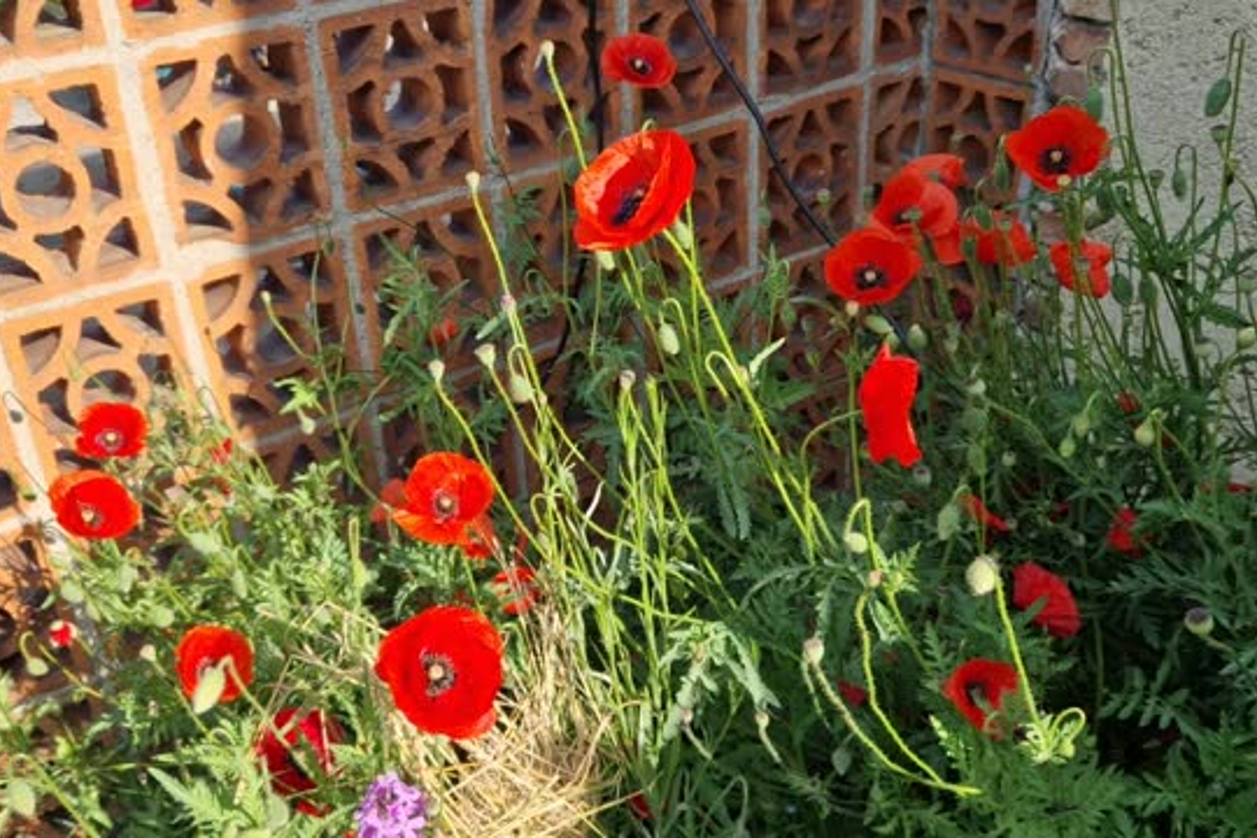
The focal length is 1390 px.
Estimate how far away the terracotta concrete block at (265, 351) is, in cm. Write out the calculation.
Edges: (251, 255), (294, 422)
Physical size ≈ 22.0 cm
Size in pixels = √((294 - 251)² + (422 - 255)²) = 172 px
Distance = focal length × physical size / size in pixels = 1390 × 22.0 / 172 = 177.8 cm
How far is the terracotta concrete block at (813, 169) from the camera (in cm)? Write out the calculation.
Edges: (807, 98), (806, 249)
Physical size ≈ 23.5 cm
Size in pixels = √((807 - 806)² + (249 - 98)²) = 151 px
Distance = focal length × physical size / size in pixels = 1390 × 23.5 / 151 = 216.3 cm
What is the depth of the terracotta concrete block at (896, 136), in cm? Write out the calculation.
Edges: (894, 77), (886, 179)
Physical size ≈ 16.4 cm
Size in pixels = √((894 - 886)² + (179 - 77)²) = 102 px
Distance = focal length × physical size / size in pixels = 1390 × 16.4 / 102 = 223.5 cm
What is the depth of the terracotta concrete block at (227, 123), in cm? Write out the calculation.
Edges: (227, 39), (263, 238)
Physical size ≈ 24.1 cm
Size in pixels = √((263 - 227)² + (238 - 39)²) = 202 px
Distance = focal length × physical size / size in pixels = 1390 × 24.1 / 202 = 165.8 cm
